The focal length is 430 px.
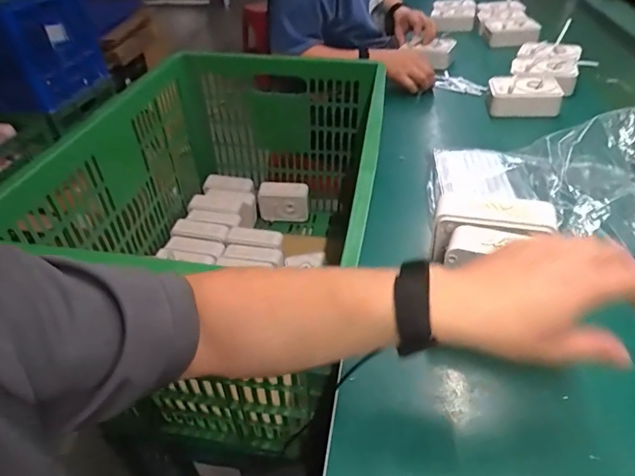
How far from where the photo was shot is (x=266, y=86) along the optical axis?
984 millimetres

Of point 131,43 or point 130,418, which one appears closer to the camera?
point 130,418

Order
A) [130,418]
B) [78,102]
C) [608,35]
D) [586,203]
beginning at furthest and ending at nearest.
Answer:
[78,102] > [608,35] > [130,418] > [586,203]

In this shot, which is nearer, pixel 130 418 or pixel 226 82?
pixel 130 418

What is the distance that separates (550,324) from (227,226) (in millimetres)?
777

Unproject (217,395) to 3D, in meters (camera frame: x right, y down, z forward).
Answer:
(-0.140, 0.221, 0.604)

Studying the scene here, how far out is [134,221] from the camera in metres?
0.84

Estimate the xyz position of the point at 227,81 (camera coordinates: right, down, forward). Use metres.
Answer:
(-0.202, -0.350, 0.963)

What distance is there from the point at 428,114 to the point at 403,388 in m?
0.66

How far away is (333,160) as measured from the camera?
107.0 centimetres

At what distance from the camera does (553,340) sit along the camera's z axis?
28.8cm

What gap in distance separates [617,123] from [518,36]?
0.65 metres

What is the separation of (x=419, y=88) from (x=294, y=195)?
38.7 centimetres

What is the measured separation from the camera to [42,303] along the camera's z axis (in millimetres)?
254

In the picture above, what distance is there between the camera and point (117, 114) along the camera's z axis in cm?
82.1

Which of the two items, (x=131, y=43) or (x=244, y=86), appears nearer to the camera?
(x=244, y=86)

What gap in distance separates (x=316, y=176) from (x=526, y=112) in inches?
19.56

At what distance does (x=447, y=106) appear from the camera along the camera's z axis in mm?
924

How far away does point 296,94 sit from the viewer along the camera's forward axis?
3.263ft

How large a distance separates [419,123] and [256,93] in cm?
37.7

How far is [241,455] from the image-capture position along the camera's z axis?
0.70m

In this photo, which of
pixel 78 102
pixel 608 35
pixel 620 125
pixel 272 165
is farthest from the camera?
pixel 78 102

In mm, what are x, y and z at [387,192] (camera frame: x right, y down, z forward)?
(149, -98, 918)
